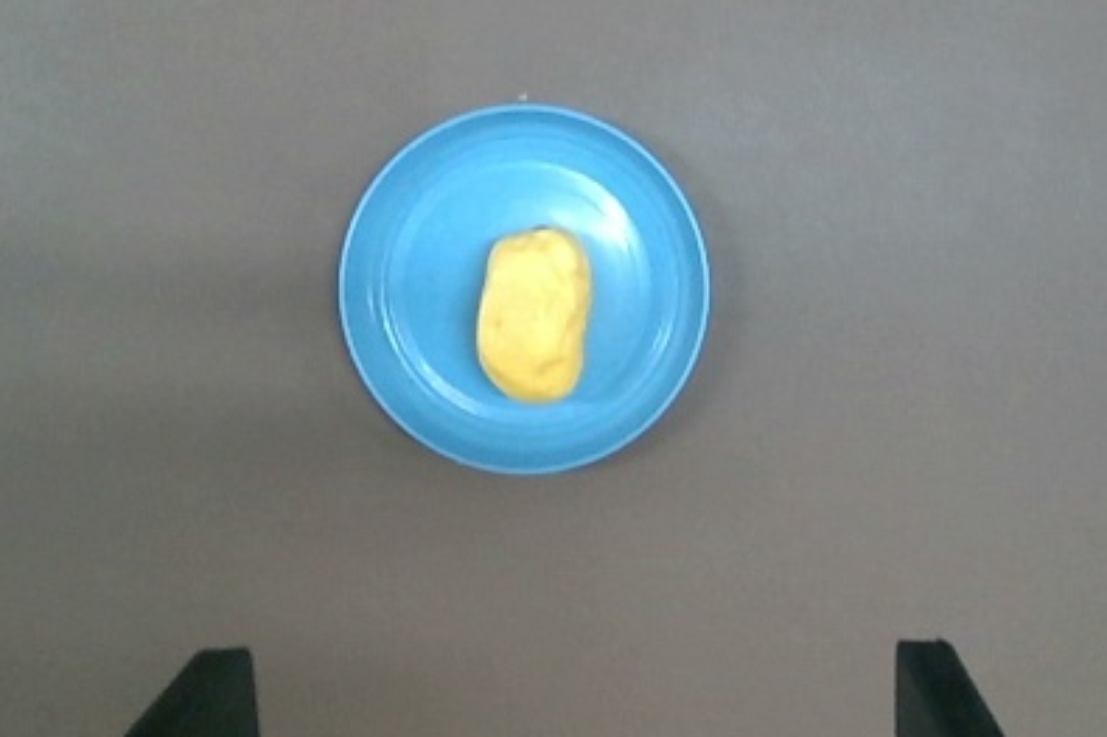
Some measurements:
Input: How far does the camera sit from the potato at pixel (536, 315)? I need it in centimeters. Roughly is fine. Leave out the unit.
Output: 55
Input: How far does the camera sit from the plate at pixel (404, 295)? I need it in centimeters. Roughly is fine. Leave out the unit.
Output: 59
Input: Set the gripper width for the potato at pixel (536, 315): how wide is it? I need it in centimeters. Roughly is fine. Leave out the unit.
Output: 6
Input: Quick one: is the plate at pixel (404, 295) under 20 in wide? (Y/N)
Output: Y
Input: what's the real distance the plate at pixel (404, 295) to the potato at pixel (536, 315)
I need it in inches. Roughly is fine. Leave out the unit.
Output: 3
